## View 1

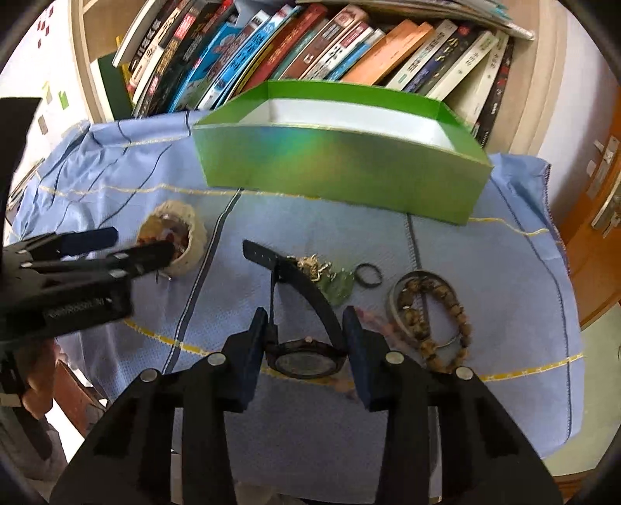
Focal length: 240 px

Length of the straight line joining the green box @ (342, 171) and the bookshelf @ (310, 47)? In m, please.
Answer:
The distance is about 0.236m.
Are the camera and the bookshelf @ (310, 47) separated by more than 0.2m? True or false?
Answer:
True
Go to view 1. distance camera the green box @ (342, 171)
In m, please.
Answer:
Its depth is about 0.190m.
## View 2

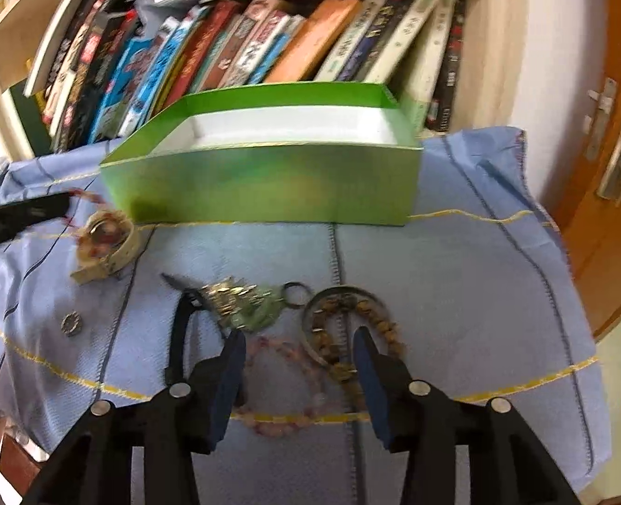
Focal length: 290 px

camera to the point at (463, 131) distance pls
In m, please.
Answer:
That's 0.295m.
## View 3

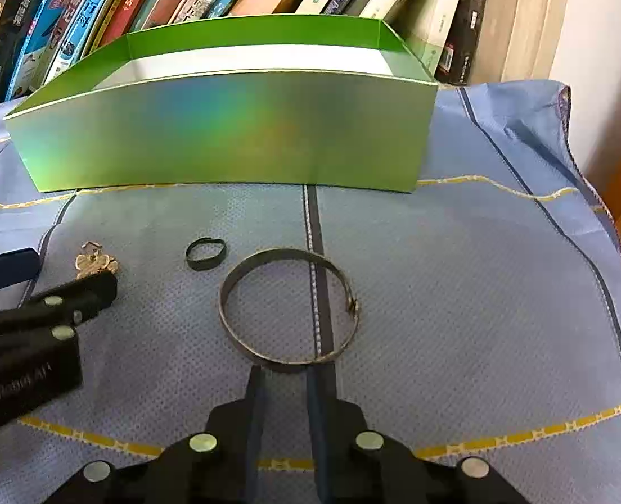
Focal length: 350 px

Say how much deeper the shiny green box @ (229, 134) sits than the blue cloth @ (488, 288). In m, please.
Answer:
Approximately 0.024m.
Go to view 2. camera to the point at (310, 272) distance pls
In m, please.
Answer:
0.200m or so.
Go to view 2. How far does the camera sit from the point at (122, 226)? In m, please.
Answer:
0.214m, roughly.
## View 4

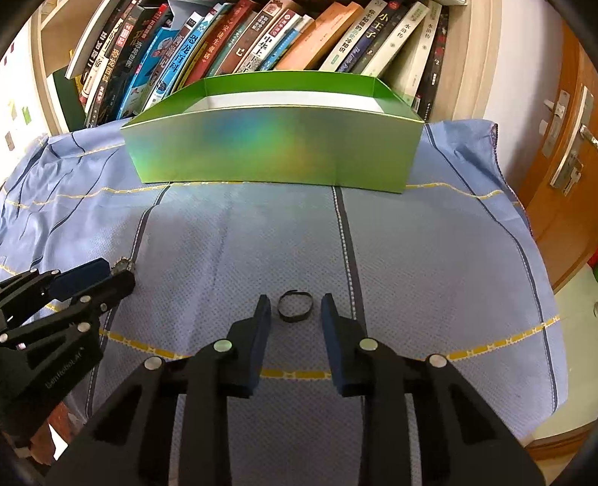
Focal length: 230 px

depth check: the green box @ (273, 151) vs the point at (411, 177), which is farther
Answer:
The point at (411, 177) lies farther out.
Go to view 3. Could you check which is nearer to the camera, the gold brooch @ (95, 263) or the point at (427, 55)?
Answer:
The gold brooch @ (95, 263).
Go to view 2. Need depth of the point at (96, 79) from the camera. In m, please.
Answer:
I'd estimate 0.267m.
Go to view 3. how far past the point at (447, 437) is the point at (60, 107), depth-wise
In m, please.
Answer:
Approximately 0.048m.
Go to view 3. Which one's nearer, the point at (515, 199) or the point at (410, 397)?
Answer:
Closer: the point at (410, 397)
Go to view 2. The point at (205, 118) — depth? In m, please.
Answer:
The point at (205, 118) sits about 0.358m away.
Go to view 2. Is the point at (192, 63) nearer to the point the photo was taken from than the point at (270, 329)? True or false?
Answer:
False
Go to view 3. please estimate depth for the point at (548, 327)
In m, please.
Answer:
It's about 0.137m away.
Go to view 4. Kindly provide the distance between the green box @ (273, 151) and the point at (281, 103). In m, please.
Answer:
Somewhere around 0.196m.
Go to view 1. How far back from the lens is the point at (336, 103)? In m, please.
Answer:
Roughly 0.310m from the viewpoint.
